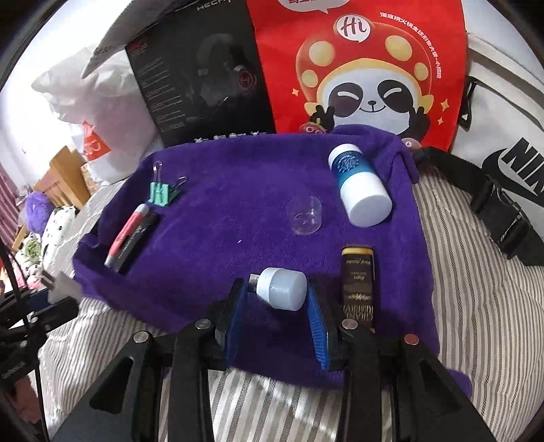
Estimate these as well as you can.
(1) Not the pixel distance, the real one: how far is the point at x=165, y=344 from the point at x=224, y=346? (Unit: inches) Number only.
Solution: 1.0
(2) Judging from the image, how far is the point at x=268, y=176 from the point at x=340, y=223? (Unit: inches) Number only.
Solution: 3.8
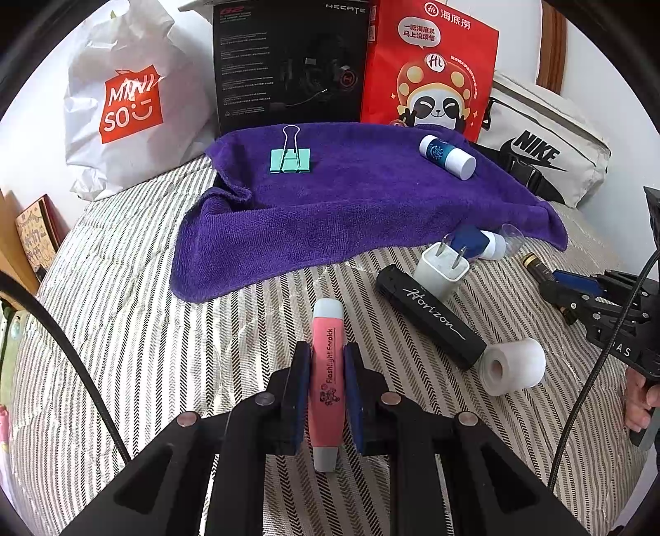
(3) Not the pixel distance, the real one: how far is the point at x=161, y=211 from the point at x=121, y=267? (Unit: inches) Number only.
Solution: 3.0
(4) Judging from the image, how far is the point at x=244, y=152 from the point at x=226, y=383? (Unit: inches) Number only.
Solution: 9.9
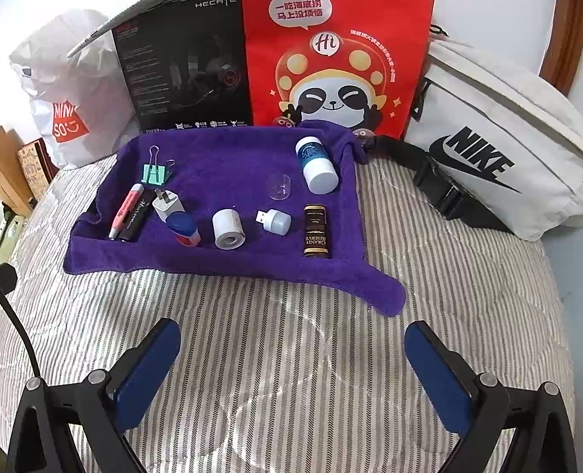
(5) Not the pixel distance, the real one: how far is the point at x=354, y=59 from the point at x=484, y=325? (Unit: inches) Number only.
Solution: 13.6
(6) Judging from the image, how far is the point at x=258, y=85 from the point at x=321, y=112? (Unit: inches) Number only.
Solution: 3.7
